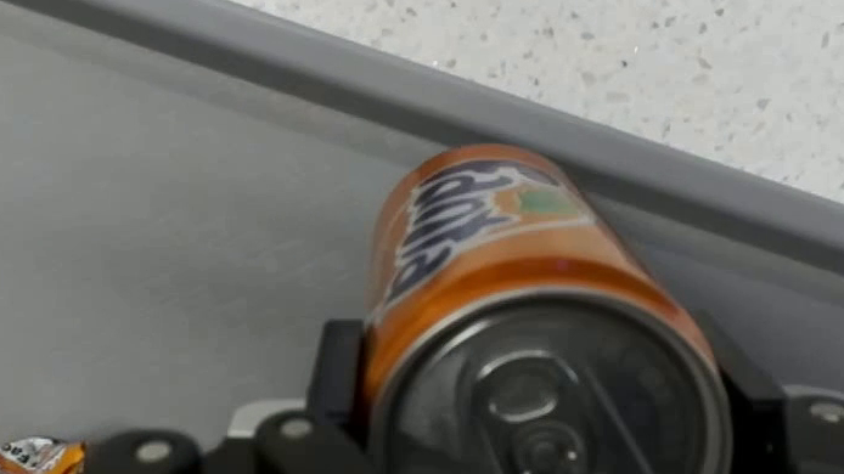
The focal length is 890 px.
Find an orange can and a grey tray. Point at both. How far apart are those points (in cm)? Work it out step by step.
Orange can: pixel (541, 387), depth ~ 13.9 cm
Grey tray: pixel (71, 159), depth ~ 25.7 cm
Difference in the image plane ~ 12.2 cm
Depth difference = 25.7 - 13.9 = 11.8 cm
Total distance = sqrt(difference in the image plane**2 + depth difference**2) = sqrt(12.2**2 + 11.8**2) = 17.0 cm
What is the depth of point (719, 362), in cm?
14.4
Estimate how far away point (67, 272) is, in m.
0.268
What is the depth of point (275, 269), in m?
0.265
